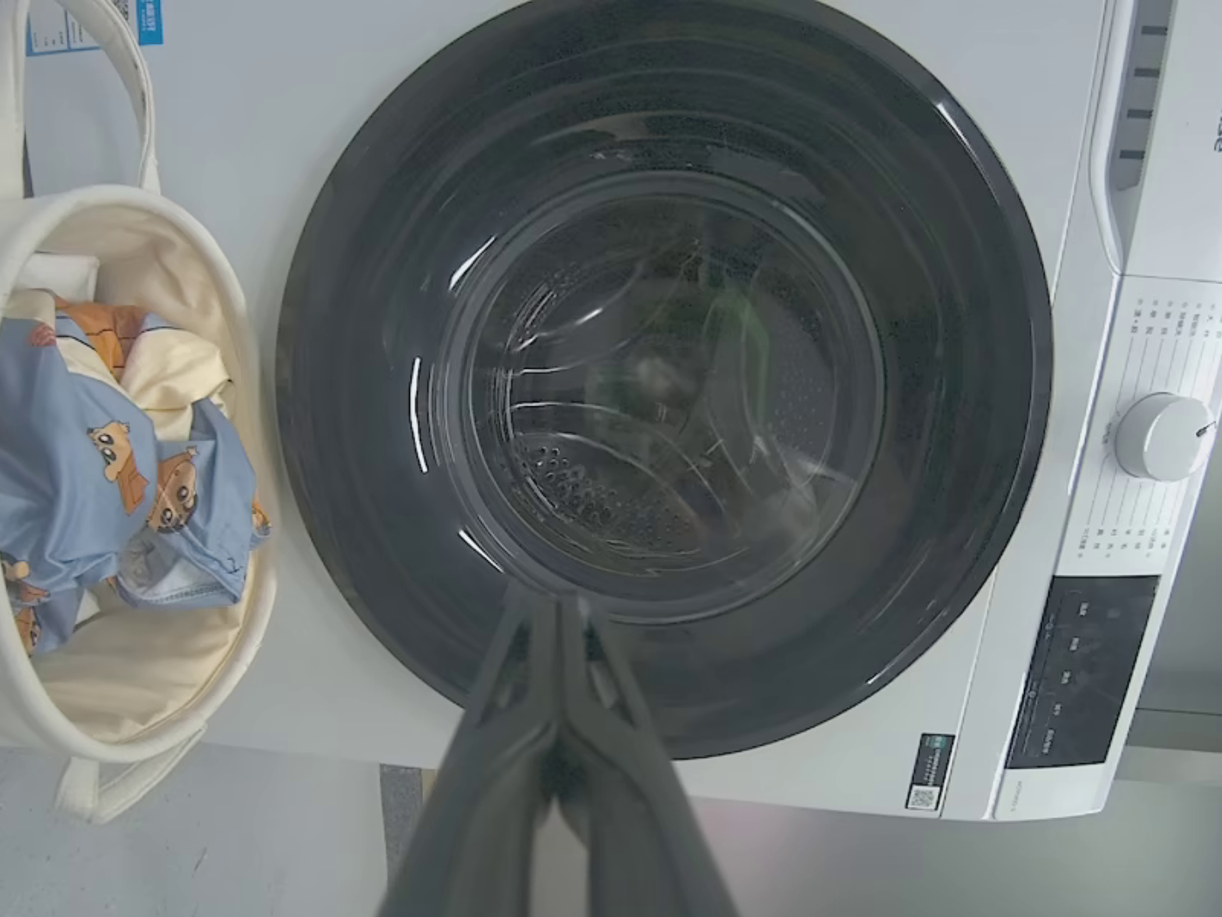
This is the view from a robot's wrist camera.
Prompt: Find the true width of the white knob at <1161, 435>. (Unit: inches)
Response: Measured across, the white knob at <1161, 435> comes to 2.0in.

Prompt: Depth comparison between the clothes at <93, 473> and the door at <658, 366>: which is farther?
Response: Given the clothes at <93, 473> and the door at <658, 366>, the farther one from the lens is the door.

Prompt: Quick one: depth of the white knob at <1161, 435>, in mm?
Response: The distance between the lens and the white knob at <1161, 435> is 454mm.

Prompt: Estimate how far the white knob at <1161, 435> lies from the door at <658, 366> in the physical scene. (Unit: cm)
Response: The vector from the door at <658, 366> to the white knob at <1161, 435> has a length of 31.7cm.

